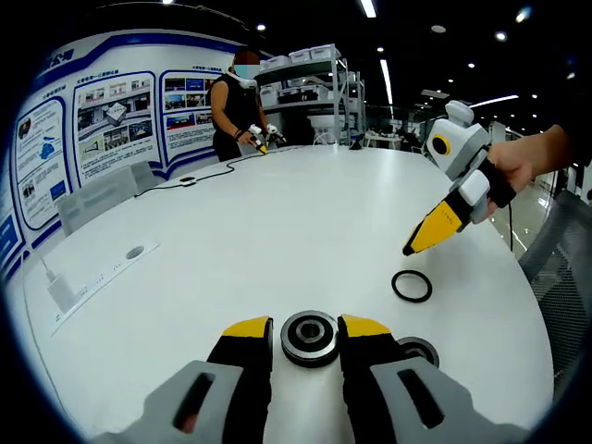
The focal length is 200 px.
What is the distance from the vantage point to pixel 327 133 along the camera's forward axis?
2310 millimetres

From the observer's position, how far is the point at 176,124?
156.2 cm

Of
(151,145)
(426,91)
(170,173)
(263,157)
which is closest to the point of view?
(263,157)

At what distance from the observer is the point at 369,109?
16.553 ft

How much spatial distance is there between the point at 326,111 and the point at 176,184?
2.902 metres

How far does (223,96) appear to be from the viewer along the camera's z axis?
95.8 centimetres

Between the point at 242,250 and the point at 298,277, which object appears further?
the point at 242,250

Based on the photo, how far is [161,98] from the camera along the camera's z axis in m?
1.274

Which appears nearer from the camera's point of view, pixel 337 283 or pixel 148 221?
pixel 337 283

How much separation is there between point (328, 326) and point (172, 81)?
241.7 centimetres

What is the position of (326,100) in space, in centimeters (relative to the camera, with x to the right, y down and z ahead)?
(26.6, -136.3, 179.0)

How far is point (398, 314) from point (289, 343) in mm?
97

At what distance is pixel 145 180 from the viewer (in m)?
1.304

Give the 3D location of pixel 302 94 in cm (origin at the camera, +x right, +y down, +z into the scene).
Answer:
(-0.4, -154.0, 191.9)

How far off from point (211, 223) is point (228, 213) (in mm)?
43

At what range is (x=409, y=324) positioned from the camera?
0.133 meters

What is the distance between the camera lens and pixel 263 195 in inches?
17.09
